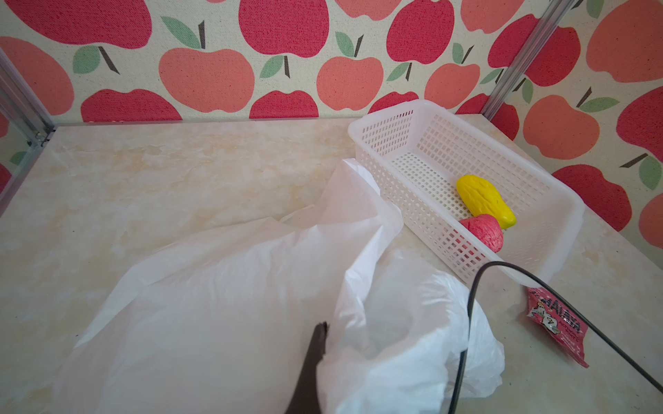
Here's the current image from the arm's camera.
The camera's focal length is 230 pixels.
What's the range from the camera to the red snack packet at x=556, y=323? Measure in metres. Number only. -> 0.340
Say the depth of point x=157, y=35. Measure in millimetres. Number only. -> 439
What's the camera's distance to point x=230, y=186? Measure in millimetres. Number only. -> 432
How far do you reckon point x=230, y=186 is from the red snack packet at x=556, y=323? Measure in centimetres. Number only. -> 55.8
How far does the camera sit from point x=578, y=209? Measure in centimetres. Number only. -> 37.2
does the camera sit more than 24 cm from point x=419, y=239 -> yes
